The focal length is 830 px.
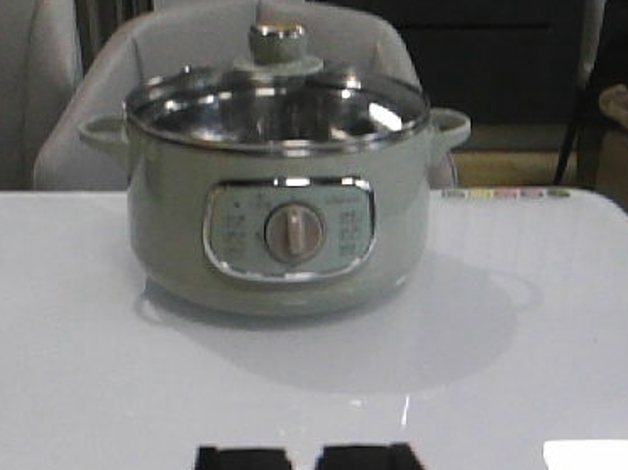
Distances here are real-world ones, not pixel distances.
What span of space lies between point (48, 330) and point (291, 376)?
0.190 meters

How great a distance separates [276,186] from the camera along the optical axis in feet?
1.838

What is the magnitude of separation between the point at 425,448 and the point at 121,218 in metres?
0.437

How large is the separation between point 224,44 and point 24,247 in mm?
402

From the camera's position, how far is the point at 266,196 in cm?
56.1

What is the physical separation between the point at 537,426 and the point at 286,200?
0.710 ft

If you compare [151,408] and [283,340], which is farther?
[283,340]

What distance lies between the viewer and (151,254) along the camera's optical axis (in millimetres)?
623

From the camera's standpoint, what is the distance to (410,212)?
0.631m

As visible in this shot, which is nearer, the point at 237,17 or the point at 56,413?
the point at 56,413

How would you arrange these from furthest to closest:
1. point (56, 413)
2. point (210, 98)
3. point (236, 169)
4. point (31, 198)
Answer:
1. point (31, 198)
2. point (210, 98)
3. point (236, 169)
4. point (56, 413)

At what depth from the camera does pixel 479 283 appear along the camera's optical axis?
2.312 feet

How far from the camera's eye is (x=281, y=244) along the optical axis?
56.8 centimetres

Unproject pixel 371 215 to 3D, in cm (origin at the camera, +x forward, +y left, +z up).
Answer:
(59.0, -4.1, 1.4)

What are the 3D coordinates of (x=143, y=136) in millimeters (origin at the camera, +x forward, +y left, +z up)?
(593, 121, 70)

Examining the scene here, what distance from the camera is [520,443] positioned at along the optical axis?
495mm

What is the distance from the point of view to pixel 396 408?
529mm

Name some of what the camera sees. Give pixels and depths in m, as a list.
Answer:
- grey-green pot (280, 208): 0.563 m
